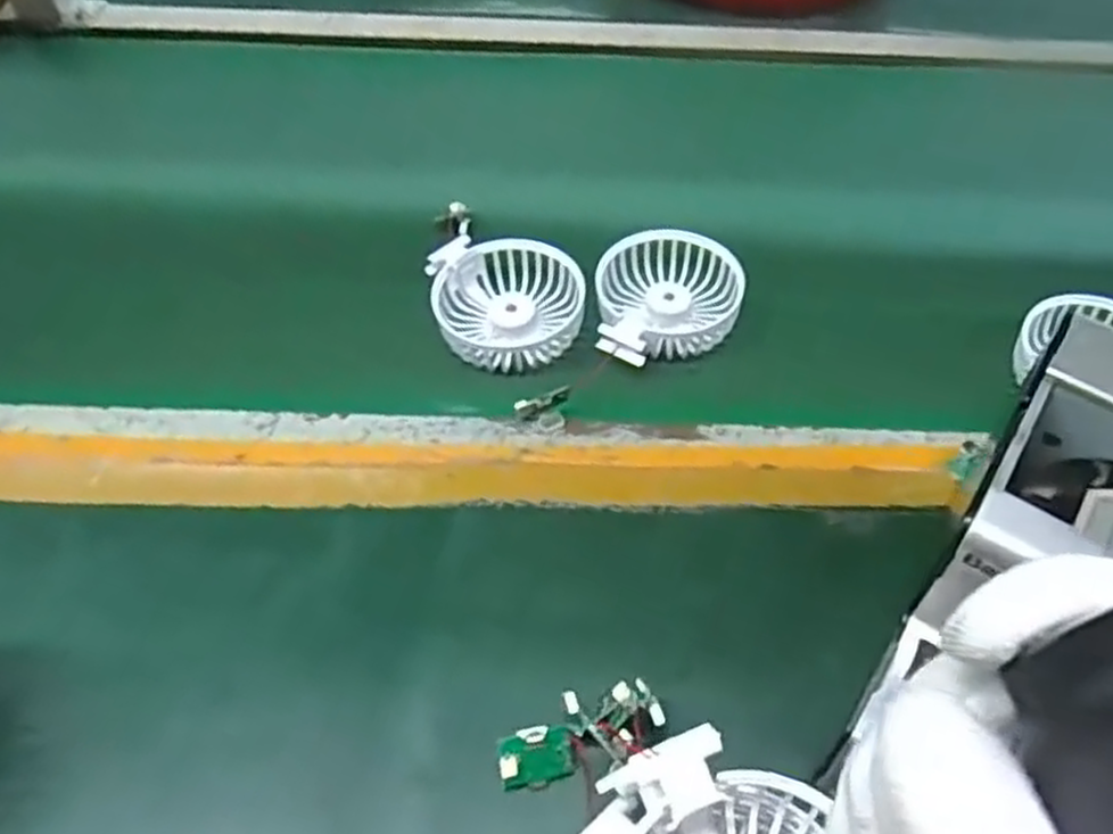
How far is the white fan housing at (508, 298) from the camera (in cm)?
53.8
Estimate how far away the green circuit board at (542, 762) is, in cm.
37.0
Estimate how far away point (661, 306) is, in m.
0.53
